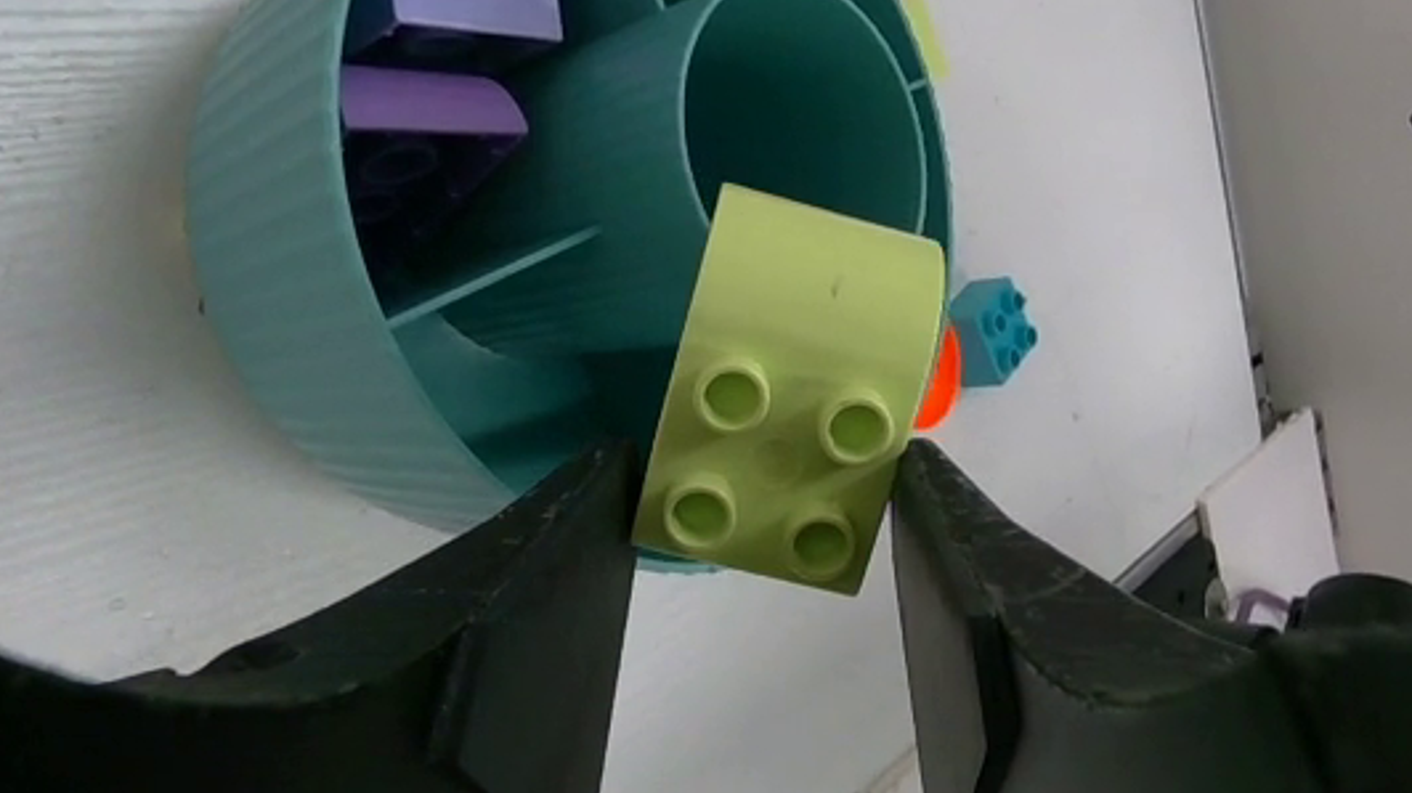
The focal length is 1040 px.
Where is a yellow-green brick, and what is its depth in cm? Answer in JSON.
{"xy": [776, 412], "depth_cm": 13.4}
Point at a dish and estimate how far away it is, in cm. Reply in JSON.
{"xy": [287, 226], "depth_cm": 15.4}
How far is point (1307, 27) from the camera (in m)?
0.646
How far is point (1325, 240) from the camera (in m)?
0.669
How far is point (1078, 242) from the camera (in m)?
0.489
